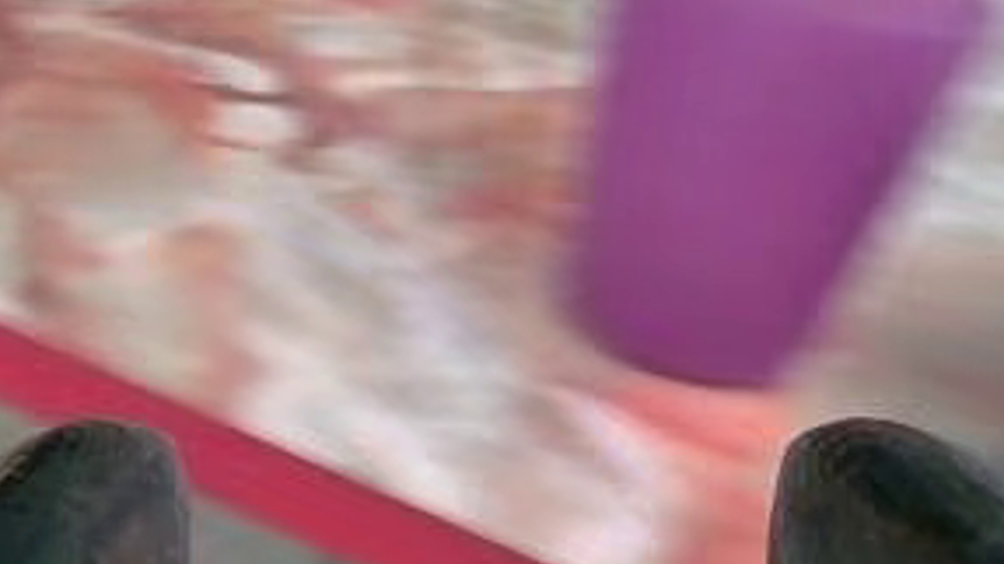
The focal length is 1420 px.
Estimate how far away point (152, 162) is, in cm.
32.2
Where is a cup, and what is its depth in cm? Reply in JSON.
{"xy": [764, 138], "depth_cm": 25.5}
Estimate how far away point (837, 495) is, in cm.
9.3
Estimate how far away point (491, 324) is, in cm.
29.2
